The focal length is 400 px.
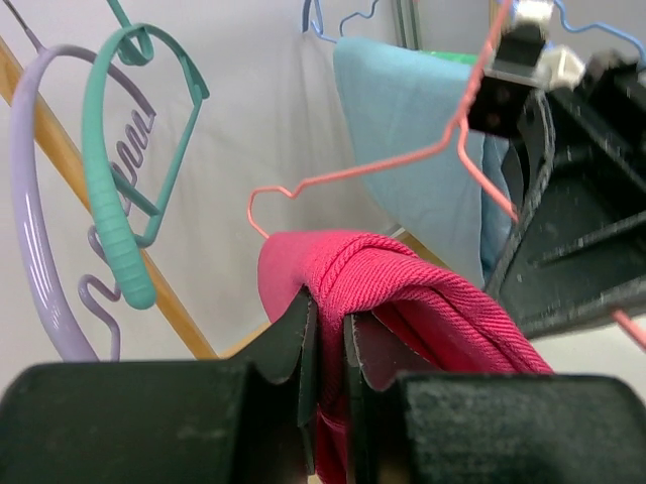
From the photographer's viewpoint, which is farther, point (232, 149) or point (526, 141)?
point (232, 149)

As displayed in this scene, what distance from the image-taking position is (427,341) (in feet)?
0.43

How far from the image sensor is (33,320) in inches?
19.52

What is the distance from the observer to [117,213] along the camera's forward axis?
17.6 centimetres

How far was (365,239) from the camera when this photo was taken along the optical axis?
0.414 ft

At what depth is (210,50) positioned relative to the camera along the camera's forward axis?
1.700 ft

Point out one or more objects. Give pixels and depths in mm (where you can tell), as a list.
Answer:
- lilac hanger [28,252]
- pink trousers [425,304]: 116 mm
- light blue garment [404,131]: 433 mm
- teal hanger [101,201]

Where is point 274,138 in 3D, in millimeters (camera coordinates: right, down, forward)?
(-85, -163, 618)

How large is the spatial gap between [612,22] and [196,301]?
68.3 cm

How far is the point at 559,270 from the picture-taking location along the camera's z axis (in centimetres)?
14.8

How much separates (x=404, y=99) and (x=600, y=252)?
1.006 feet

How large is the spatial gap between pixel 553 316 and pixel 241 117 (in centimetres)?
52.4

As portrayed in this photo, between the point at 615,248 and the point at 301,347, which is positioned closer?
the point at 301,347

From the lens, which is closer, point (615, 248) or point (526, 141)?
point (615, 248)

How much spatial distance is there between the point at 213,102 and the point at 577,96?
47.2 cm

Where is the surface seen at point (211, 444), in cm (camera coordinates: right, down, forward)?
(-0.9, 1.6, 3.2)

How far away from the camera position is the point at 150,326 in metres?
0.60

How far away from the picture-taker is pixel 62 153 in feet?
0.91
